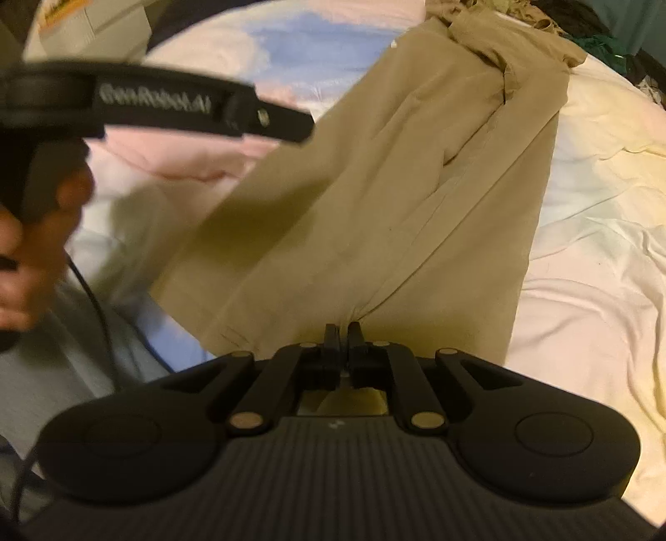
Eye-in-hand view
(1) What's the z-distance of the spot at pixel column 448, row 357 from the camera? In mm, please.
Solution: 85 millimeters
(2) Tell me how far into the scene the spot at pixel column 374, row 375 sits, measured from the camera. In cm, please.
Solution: 9.3 centimeters
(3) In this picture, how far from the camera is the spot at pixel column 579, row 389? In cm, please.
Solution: 17.6 centimeters
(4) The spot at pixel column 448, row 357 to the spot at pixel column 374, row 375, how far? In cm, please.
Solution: 2.4 centimeters
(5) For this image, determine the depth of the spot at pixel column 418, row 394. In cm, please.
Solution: 6.7 centimeters
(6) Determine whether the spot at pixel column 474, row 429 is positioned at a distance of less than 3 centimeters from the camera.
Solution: no
